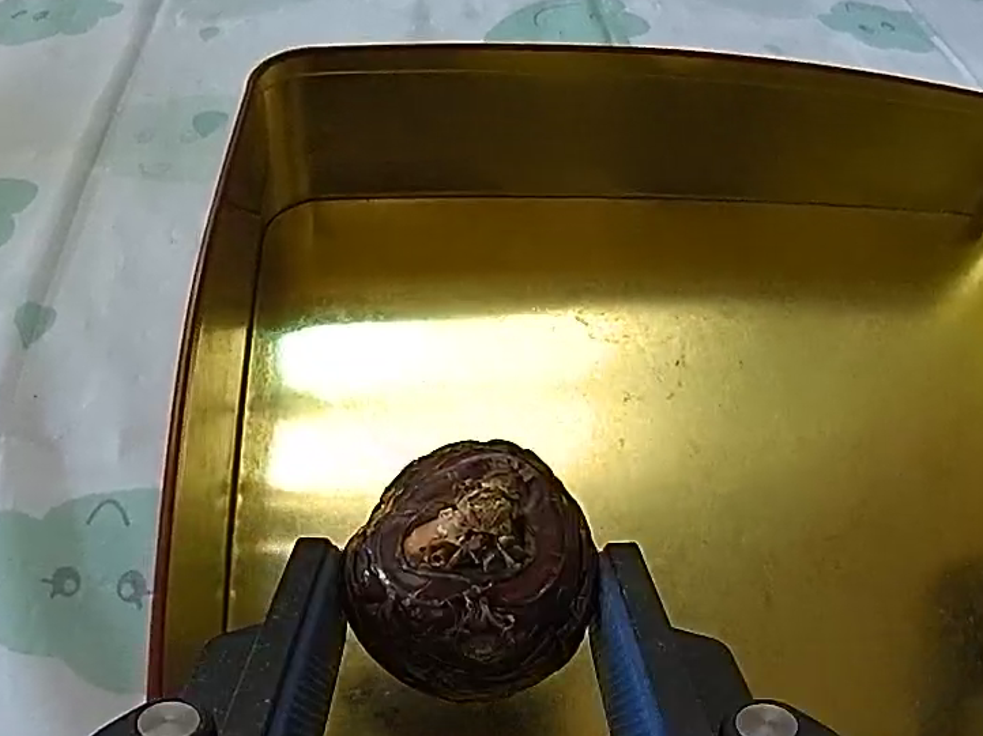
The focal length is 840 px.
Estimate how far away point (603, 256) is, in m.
0.215
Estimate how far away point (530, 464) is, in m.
0.118
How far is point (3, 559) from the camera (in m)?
0.152
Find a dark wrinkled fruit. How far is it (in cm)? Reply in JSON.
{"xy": [470, 569], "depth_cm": 10.6}
